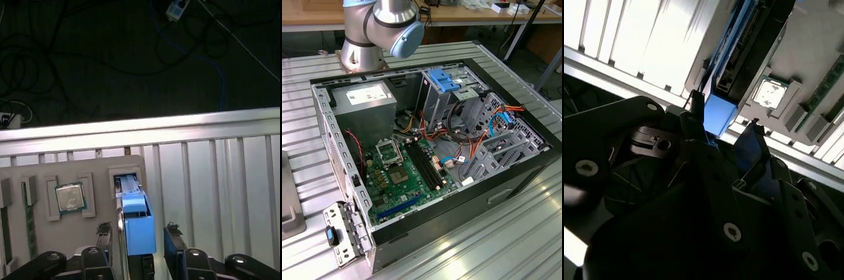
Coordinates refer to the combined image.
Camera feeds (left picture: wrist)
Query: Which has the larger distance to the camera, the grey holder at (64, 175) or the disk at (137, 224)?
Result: The grey holder lies farther out.
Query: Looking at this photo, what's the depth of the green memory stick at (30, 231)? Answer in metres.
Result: Somewhere near 0.297 m.
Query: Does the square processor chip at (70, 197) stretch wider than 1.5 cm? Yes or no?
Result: yes
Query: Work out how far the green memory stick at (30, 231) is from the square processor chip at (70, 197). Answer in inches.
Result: It's about 2.7 in.
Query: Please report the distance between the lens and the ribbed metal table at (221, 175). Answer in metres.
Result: Its depth is about 0.321 m.
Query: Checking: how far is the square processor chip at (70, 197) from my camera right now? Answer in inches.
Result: 11.8 in from the camera.
